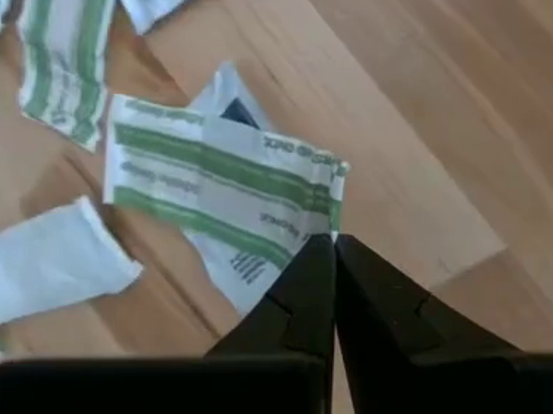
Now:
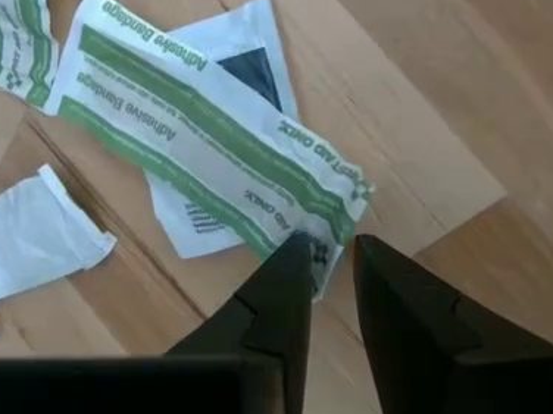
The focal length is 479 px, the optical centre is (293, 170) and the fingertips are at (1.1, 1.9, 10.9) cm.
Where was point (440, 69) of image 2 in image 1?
[457, 146]
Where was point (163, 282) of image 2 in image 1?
[187, 311]
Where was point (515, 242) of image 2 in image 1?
[510, 287]
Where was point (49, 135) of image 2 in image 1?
[89, 171]
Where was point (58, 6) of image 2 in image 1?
[113, 56]
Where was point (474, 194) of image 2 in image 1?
[477, 246]
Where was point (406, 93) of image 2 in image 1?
[426, 160]
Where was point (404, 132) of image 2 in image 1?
[422, 190]
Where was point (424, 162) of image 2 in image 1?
[437, 216]
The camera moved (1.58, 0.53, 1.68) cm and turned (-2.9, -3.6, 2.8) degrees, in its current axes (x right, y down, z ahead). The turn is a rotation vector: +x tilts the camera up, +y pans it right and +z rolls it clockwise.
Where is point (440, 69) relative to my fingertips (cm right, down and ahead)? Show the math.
Match in image 1: (457, 146)
Lens distortion: small
Without the rotation = (457, 146) rotated by (2.9, 3.6, -2.8) degrees = (490, 112)
Parallax in x = 490 - 440 = 50 px
Pixels from centre = 490 - 293 = 197 px
Depth = (focal length * move right - pixels from centre * move ahead) / parallax = (479 * 1.58 - 197 * 1.68) / 50 = (756.82 - 330.96) / 50 = 425.86 / 50 = 8.5 cm
Right of the camera = (x - centre x) * depth / focal length = (440 - 293) * 8.5 / 479 = 2.6 cm
Down from the camera = (y - centre y) * depth / focal length = (69 - 170) * 8.5 / 479 = -1.8 cm
From the fingertips = (right, down, depth) - fingertips = (2.6, -1.8, 8.5) - (1.1, 1.9, 10.9) = (1.5, -3.7, -2.4) cm
If I closed now, would that point be between the fingertips? no
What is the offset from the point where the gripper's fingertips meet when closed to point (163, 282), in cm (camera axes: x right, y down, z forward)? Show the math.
Match in image 1: (187, 311)
Lens distortion: small
Without the rotation = (187, 311) rotated by (2.9, 3.6, -2.8) degrees = (226, 288)
Parallax in x = 226 - 163 = 63 px
Pixels from centre = 226 - 293 = -67 px
Depth = (focal length * move right - pixels from centre * move ahead) / parallax = (479 * 1.58 - (-67) * 1.68) / 63 = (756.82 - (-112.56)) / 63 = 869.38 / 63 = 13.8 cm
Right of the camera = (x - centre x) * depth / focal length = (163 - 293) * 13.8 / 479 = -3.7 cm
Down from the camera = (y - centre y) * depth / focal length = (282 - 170) * 13.8 / 479 = 3.2 cm
From the fingertips = (right, down, depth) - fingertips = (-3.7, 3.2, 13.8) - (1.1, 1.9, 10.9) = (-4.8, 1.3, 2.9) cm
If I closed now, would that point be between the fingertips? no
